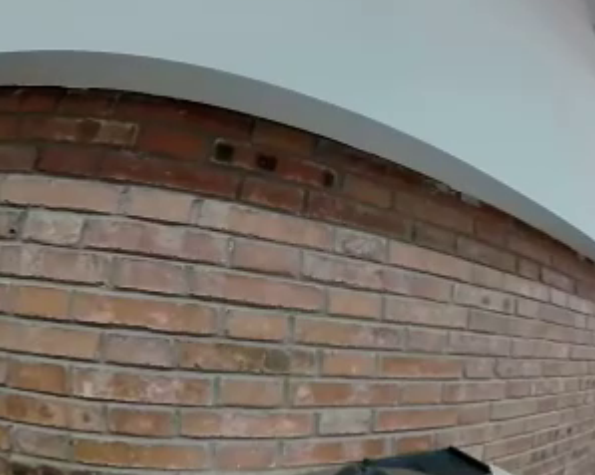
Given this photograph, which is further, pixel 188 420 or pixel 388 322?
pixel 388 322

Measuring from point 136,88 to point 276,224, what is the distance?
335 mm

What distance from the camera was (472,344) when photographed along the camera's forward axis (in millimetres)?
616

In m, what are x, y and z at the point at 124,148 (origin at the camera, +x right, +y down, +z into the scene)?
(-0.302, -0.164, 0.527)

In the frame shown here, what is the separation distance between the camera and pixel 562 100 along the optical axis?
73.3cm

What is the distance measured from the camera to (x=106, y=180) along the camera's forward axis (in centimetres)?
50.8

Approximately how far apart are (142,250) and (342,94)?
40.4 cm

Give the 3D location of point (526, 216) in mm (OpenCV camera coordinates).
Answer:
(574, -84, 651)

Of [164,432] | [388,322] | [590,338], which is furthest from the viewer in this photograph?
[590,338]

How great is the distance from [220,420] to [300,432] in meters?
0.149

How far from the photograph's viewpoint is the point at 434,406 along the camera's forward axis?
21.88 inches

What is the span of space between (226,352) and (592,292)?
1290mm

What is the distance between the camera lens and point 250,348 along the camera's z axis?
0.500m

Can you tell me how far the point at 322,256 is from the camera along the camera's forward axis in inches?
22.42

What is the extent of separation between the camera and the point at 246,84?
46.4 centimetres

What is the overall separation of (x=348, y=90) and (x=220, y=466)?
672 mm

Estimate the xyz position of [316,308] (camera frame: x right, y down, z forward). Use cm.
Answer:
(3.3, 12.9, 54.3)

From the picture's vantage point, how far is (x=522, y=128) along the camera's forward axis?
2.022 feet

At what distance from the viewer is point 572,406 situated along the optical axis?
68.6cm

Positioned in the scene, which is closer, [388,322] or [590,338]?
[388,322]

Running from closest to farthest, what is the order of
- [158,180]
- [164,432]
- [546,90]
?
1. [164,432]
2. [158,180]
3. [546,90]

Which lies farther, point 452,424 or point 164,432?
point 452,424

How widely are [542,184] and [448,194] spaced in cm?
23.7
